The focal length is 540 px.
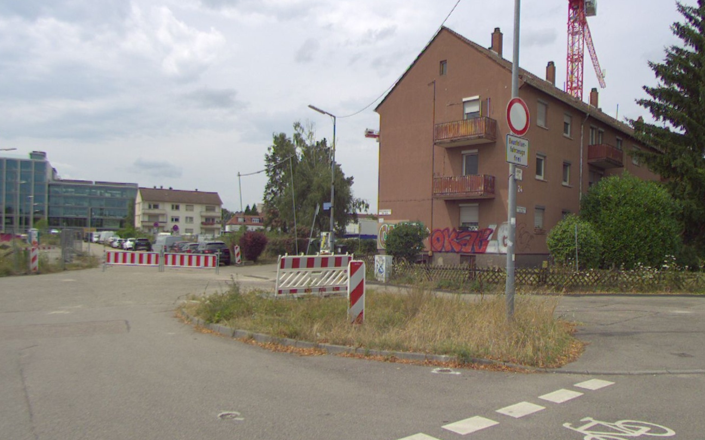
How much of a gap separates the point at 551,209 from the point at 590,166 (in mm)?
6191

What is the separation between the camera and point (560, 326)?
832cm

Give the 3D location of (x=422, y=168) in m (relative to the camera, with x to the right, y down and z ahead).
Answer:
(4.06, -2.85, 30.88)

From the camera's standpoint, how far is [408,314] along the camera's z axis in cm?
882

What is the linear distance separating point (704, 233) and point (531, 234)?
10088 mm

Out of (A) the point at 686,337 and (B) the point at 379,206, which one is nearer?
(A) the point at 686,337

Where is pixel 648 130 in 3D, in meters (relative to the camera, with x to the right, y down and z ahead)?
(16.37, -4.77, 29.44)

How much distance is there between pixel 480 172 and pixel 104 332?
21.1m

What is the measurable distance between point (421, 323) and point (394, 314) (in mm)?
1360

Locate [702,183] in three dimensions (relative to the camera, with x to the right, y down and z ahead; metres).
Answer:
(19.02, -1.94, 28.66)

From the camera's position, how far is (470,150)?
28767 millimetres

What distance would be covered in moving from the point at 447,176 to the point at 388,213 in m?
5.39

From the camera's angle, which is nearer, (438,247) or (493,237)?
(493,237)

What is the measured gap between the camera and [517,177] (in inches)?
1052

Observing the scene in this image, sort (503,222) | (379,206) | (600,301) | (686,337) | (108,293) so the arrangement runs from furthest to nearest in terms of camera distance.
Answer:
(379,206)
(503,222)
(108,293)
(600,301)
(686,337)

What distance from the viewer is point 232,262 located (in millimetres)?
37515

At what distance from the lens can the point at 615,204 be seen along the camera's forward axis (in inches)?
1053

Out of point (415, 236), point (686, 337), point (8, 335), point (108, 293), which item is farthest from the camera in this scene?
point (415, 236)

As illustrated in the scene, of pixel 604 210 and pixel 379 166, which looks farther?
pixel 379 166

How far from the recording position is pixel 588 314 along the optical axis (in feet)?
35.0

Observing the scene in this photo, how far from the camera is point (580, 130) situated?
106ft

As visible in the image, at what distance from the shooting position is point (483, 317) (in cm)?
819

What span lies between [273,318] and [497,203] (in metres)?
20.1
